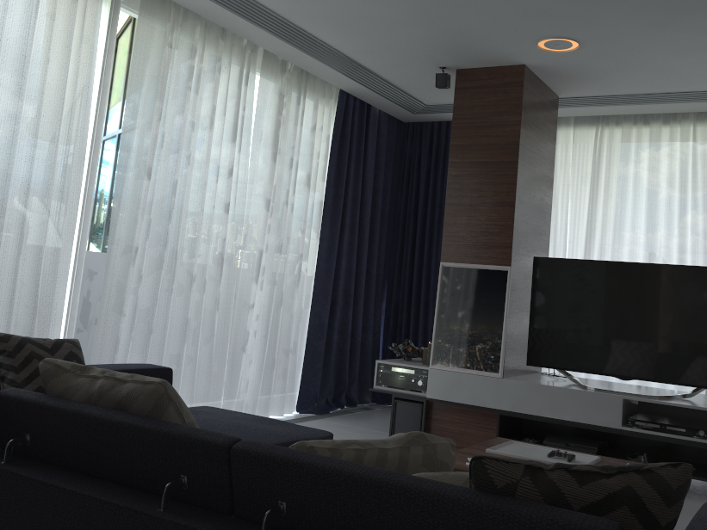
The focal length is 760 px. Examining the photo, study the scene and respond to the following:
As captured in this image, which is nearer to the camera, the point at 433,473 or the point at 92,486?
the point at 433,473

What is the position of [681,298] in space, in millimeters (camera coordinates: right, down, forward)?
(1938, 201, 4456)

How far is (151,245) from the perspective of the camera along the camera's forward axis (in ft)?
14.9

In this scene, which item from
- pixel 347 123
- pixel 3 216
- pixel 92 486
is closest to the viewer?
pixel 92 486

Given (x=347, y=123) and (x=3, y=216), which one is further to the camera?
(x=347, y=123)

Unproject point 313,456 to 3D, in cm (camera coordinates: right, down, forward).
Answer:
(-8, 39, 162)

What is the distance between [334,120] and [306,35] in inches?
53.2

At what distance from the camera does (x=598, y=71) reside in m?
4.91

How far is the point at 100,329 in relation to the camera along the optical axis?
426cm

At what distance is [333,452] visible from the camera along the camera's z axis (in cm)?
169

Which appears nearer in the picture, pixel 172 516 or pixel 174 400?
pixel 172 516

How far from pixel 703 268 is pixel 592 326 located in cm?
74

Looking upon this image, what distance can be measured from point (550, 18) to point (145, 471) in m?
3.30

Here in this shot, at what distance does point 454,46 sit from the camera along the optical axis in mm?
4709

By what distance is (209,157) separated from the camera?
4.79 metres

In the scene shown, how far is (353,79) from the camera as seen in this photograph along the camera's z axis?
5665mm

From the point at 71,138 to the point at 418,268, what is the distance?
349 centimetres

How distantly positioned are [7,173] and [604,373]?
138 inches

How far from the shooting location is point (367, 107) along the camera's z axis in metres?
6.48

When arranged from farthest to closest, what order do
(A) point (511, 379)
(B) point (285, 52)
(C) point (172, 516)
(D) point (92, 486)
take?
(B) point (285, 52) > (A) point (511, 379) > (D) point (92, 486) > (C) point (172, 516)

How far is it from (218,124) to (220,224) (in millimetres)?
655

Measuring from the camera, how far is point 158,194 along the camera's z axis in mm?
4563

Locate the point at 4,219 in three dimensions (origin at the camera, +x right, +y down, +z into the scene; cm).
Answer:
(-167, -22, 371)
